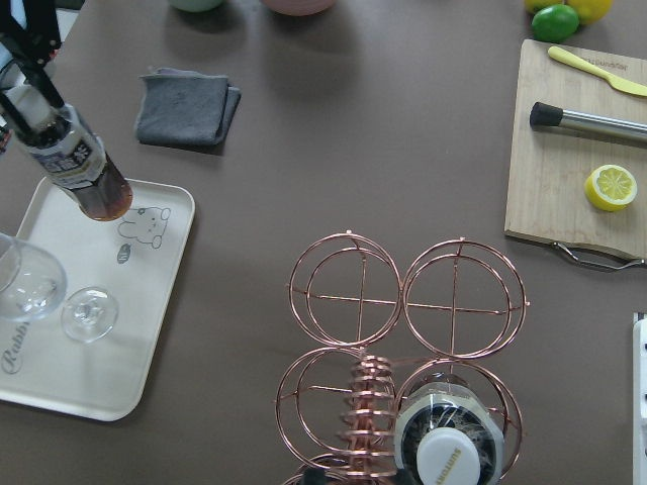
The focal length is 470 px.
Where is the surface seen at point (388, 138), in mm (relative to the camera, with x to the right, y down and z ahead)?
(93, -153, 678)

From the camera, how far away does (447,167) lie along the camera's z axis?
66.1 cm

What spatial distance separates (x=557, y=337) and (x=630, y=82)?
0.405m

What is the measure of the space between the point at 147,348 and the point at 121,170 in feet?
0.846

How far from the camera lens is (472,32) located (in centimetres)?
74.5

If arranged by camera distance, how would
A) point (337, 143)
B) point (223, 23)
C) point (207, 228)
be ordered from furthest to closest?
point (223, 23)
point (337, 143)
point (207, 228)

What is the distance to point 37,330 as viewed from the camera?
582mm

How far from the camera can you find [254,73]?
2.367ft

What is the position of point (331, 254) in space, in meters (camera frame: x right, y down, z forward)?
(0.009, 0.012, 0.617)

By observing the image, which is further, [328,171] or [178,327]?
[328,171]

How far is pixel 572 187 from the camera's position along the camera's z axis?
63.5 centimetres

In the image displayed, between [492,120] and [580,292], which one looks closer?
[580,292]

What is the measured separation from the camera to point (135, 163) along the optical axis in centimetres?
66.8

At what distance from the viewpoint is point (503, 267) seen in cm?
60.9

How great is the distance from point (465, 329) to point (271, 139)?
37.2 cm

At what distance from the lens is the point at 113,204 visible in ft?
1.726

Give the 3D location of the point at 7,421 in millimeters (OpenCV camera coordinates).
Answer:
(-370, 207, 546)

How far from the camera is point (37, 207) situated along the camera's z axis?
0.640 meters

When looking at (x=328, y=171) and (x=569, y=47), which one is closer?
(x=328, y=171)

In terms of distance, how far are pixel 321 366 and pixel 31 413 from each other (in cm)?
34.4

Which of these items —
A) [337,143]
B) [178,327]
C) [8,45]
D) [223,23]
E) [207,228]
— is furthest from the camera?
[223,23]

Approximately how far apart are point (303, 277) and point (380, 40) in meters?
0.405

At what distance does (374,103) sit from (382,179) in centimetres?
12.8
